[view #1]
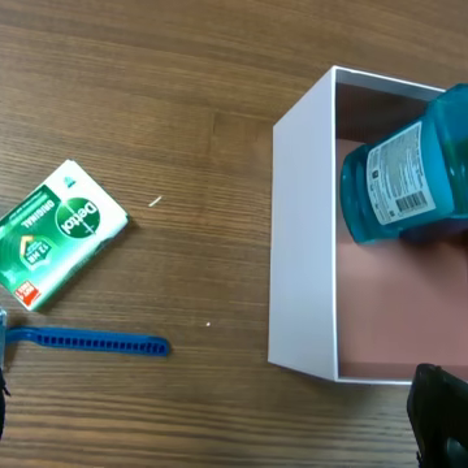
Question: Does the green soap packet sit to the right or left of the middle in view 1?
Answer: left

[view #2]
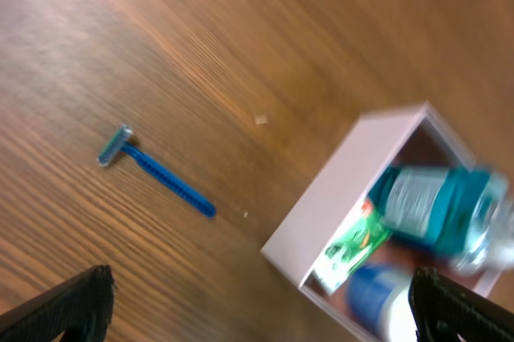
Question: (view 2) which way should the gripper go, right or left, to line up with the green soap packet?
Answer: right

